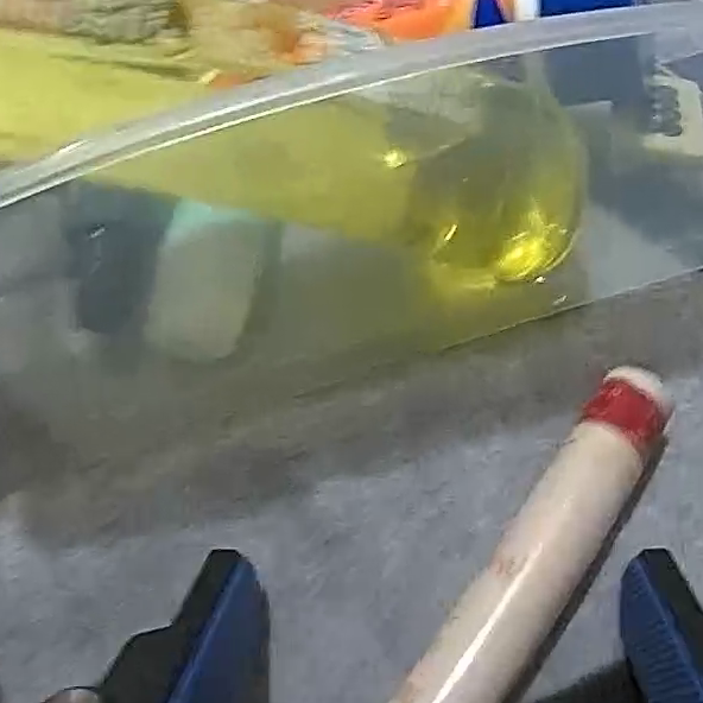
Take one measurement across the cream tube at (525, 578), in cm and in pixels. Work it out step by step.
Actual size ≈ 1.4 cm
Edge pixels: (492, 556), (565, 604)
Size in the image = √((565 − 492)² + (604 − 556)²) = 87 px
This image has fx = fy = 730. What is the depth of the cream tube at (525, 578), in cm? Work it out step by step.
Depth = focal length × actual size ÷ size in the image = 730 × 1.4 ÷ 87 = 11.7 cm
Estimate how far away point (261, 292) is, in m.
0.118
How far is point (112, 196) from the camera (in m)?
0.090
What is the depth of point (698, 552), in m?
0.128
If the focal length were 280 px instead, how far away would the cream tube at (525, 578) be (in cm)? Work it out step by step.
Depth = focal length × actual size ÷ size in the image = 280 × 1.4 ÷ 87 = 4.5 cm
